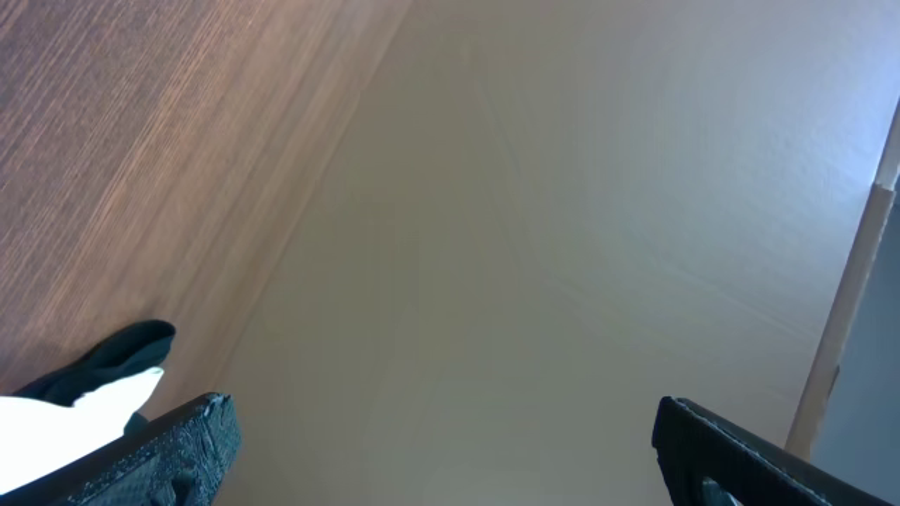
Q1. How much lateral travel brings the tool tip in line with the white garment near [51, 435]? Give it in metres.
A1. left by 0.202 metres

Q2. How much further along its pointing direction must the tool tip go to reach the level of the white garment? Give it in metres.
A2. 0.098 metres

